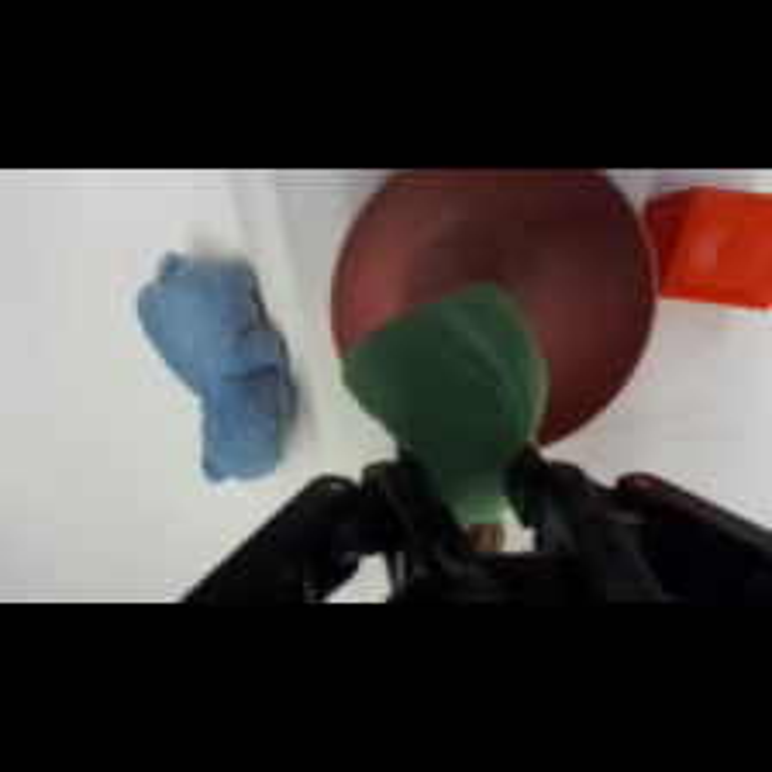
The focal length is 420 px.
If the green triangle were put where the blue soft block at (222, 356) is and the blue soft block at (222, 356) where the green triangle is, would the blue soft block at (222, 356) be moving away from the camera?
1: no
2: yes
1: no
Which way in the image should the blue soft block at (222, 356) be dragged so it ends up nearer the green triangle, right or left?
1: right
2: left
1: right
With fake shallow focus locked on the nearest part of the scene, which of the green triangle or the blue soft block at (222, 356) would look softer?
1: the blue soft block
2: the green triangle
1: the blue soft block
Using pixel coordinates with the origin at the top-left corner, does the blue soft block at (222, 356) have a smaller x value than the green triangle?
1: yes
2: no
1: yes
